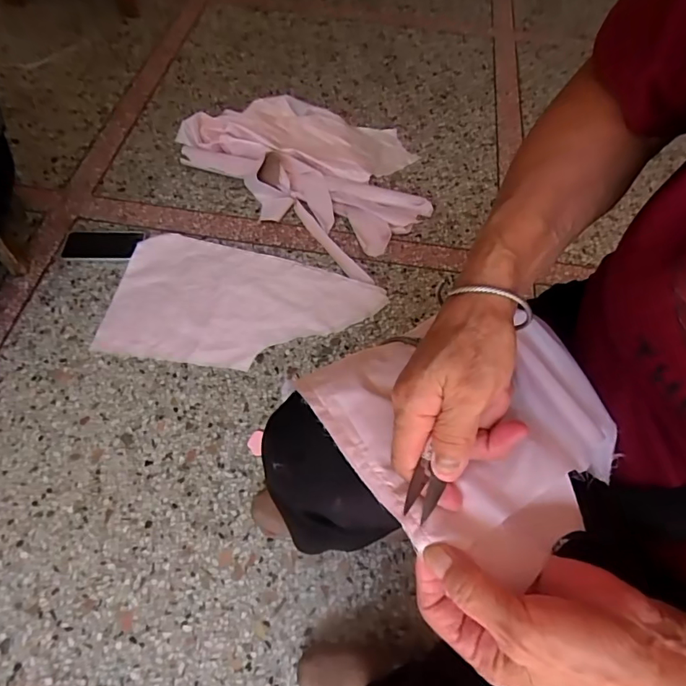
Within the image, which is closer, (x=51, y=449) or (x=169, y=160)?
(x=51, y=449)

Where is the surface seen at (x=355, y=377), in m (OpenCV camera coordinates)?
(0.010, 0.026, 0.363)

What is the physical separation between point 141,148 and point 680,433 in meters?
1.229

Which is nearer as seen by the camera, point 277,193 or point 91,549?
point 91,549

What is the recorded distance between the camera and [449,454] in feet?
0.930

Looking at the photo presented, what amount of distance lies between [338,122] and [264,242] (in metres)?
0.420

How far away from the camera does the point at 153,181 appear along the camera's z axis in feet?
3.573

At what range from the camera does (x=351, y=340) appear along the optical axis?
35.87 inches

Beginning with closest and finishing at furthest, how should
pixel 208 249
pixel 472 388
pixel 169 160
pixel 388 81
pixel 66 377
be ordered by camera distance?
pixel 472 388, pixel 66 377, pixel 208 249, pixel 169 160, pixel 388 81

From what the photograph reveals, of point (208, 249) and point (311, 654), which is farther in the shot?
point (208, 249)

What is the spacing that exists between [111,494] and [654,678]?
0.733 metres

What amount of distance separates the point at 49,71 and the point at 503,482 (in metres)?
1.567

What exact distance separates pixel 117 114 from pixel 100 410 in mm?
810

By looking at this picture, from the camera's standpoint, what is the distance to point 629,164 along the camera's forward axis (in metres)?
0.331

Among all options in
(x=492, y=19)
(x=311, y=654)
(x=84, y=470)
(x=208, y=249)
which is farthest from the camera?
(x=492, y=19)

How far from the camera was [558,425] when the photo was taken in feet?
1.072

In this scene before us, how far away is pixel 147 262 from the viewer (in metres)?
0.967

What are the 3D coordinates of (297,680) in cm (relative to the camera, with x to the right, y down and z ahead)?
(-6.1, 45.4, 63.7)

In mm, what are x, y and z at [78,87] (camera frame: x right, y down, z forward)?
(-702, -677, 1254)

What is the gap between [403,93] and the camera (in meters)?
1.328

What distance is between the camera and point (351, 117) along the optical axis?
1.234 meters

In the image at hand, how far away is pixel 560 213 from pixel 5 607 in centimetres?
84.1

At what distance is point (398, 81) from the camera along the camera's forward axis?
135.7cm
